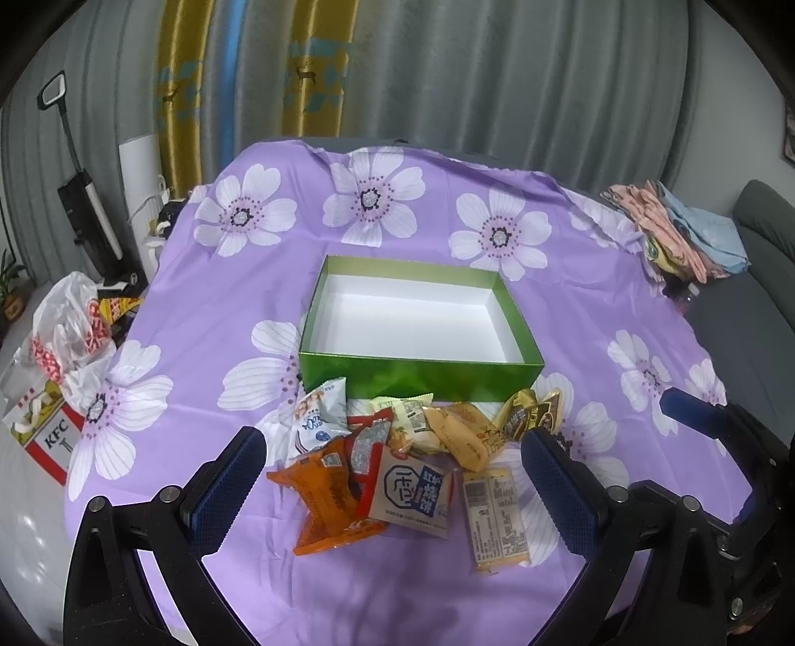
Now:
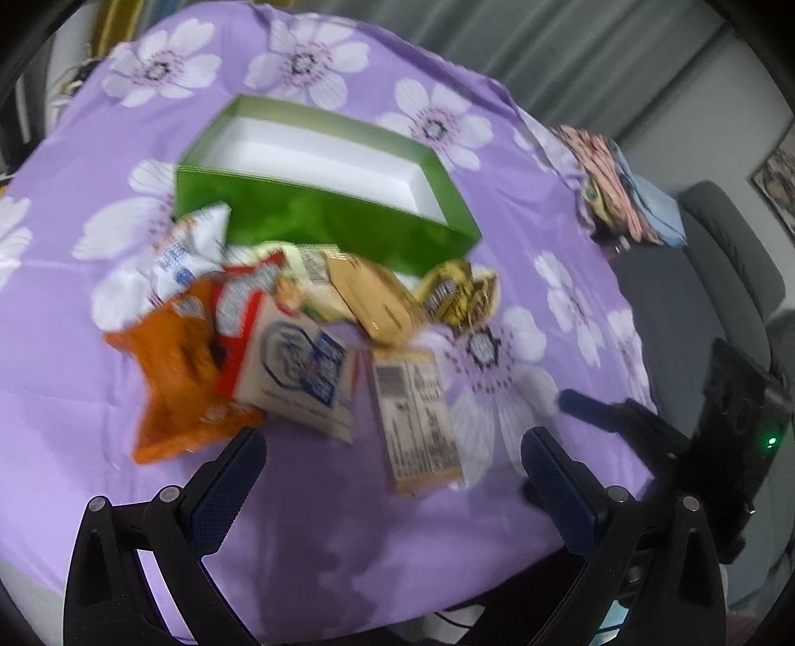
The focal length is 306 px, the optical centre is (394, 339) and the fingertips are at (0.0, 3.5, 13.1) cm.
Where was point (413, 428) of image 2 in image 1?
[491, 526]
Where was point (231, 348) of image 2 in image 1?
[364, 486]
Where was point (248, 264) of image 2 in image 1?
[366, 414]
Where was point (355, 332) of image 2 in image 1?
[449, 460]
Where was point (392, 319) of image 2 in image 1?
[474, 453]
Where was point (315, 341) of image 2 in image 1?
[420, 473]
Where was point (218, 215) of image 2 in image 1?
[338, 385]
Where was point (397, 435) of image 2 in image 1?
[479, 532]
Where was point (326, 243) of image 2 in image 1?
[423, 393]
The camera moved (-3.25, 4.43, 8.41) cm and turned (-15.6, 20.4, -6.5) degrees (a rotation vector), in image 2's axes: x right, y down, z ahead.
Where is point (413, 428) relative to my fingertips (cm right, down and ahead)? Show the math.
Match in image 1: (491, 526)
Lens distortion: too large to triangulate
Depth by eye ≈ 19.7 cm
Right of the camera ≈ 1.3 cm
Down from the camera ≈ 5.9 cm
Offset = (right, down, depth) - fingertips = (1.3, 5.9, 19.7) - (0.0, 3.5, 13.1) = (1.3, 2.4, 6.6) cm
Would closing now pinch that exact spot? no
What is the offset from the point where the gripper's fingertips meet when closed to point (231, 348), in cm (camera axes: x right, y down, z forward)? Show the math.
Match in image 1: (364, 486)
Lens distortion: too large to triangulate
Depth by eye ≈ 14.9 cm
Right of the camera ≈ -8.8 cm
Down from the camera ≈ 0.5 cm
Offset = (right, down, depth) - fingertips = (-8.8, 0.5, 14.9) - (0.0, 3.5, 13.1) = (-8.8, -3.0, 1.8) cm
Would closing now pinch that exact spot? no
